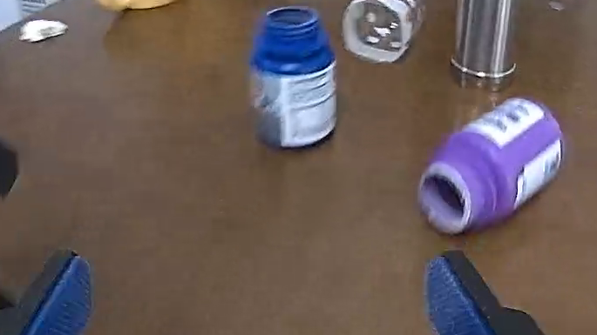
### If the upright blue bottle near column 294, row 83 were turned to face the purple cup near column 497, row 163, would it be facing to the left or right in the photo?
right

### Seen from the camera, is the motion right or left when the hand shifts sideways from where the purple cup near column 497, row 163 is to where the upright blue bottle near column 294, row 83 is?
left

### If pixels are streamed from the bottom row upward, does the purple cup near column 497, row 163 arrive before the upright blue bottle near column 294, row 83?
yes

